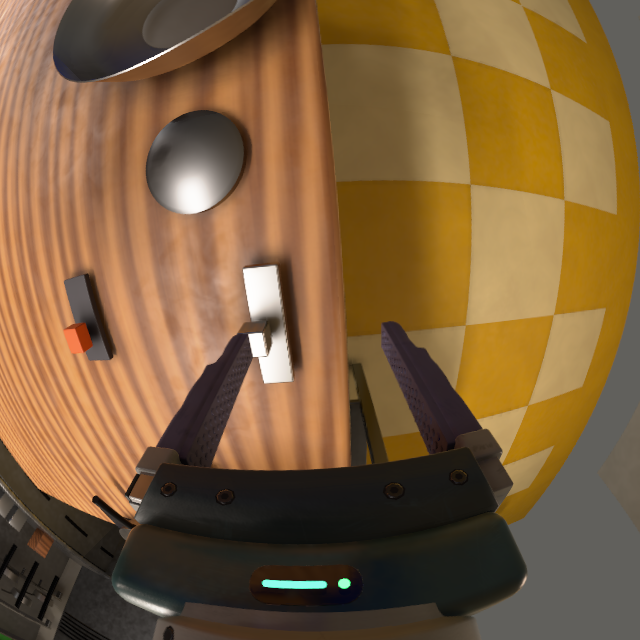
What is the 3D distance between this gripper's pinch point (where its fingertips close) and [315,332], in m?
0.13

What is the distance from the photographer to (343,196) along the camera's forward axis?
1060 millimetres

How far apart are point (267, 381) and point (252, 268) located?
0.12 meters

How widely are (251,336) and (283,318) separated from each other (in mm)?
43

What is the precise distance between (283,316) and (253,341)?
43 mm

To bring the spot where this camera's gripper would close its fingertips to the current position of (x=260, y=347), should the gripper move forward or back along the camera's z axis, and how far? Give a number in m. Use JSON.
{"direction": "forward", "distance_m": 0.073}

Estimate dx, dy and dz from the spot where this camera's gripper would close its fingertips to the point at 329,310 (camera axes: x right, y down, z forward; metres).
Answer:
(0.013, -0.022, 0.121)

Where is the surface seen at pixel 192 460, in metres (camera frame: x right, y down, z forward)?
(-0.042, 0.046, 0.075)

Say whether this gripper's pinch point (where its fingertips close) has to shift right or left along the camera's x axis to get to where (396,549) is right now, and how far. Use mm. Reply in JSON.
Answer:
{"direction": "right", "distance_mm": 16}

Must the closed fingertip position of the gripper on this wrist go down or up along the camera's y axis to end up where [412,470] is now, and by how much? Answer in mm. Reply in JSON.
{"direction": "down", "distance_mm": 22}

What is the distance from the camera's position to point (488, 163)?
3.223 ft

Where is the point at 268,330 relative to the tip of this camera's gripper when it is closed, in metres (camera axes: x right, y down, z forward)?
(-0.046, -0.003, 0.087)

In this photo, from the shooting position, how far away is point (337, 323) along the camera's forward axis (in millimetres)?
295

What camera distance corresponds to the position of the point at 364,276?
3.895ft

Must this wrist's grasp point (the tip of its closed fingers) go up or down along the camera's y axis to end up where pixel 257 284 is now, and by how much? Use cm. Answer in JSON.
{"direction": "up", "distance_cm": 4.6}

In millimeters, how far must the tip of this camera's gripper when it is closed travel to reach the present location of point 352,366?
1160

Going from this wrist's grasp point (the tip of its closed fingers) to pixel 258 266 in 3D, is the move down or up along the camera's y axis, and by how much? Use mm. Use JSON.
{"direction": "up", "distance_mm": 62}

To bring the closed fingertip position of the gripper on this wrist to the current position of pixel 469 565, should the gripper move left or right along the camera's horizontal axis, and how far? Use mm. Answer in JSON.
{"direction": "right", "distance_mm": 28}

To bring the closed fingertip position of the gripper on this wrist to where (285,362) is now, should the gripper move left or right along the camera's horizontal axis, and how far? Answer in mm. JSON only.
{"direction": "left", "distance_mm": 34}

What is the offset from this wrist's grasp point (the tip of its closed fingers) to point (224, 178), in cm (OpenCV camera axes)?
(-8.7, -14.5, 5.5)
